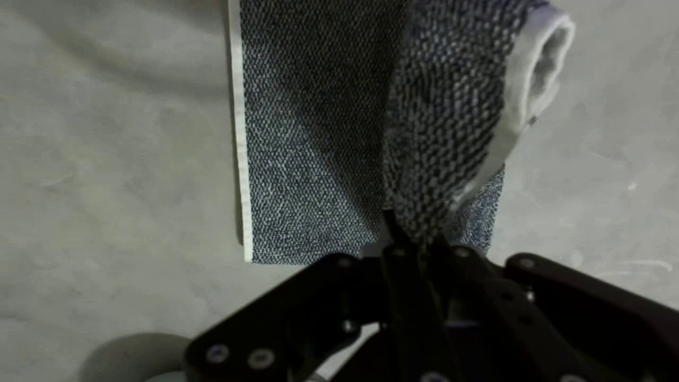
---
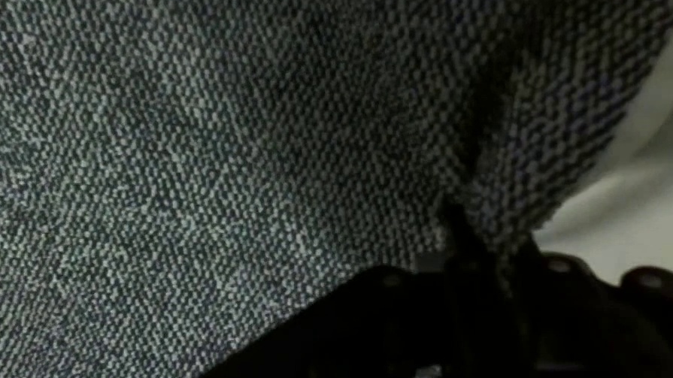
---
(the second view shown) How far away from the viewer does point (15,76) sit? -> 0.197m
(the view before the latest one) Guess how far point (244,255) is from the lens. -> 0.360m
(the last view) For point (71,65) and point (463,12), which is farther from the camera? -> point (71,65)
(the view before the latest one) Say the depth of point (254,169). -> 0.314m
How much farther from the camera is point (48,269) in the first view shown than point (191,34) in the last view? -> 0.164m
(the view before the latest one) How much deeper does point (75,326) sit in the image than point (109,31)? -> 0.104m
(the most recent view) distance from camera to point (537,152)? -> 0.134m
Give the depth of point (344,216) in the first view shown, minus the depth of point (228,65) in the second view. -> 0.159m
